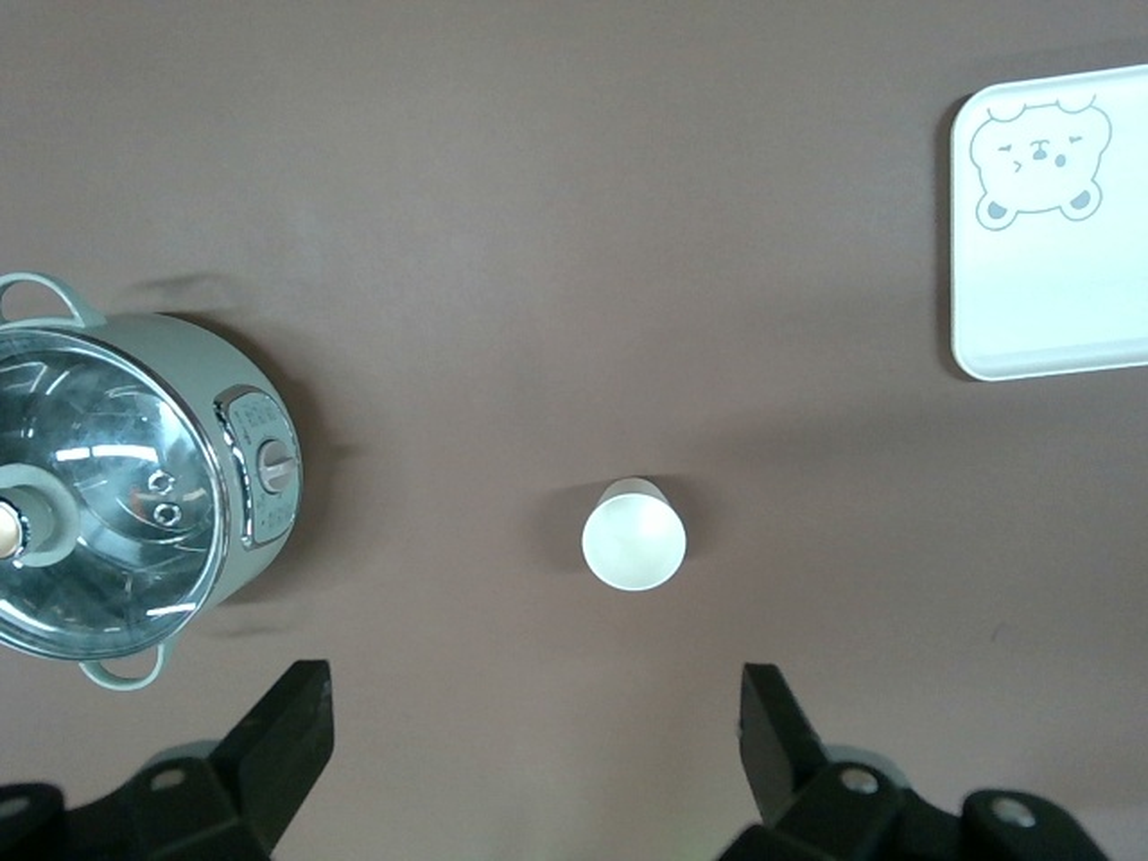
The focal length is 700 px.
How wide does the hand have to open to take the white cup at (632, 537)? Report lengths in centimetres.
7.7
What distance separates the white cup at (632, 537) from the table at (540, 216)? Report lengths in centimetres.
26.3
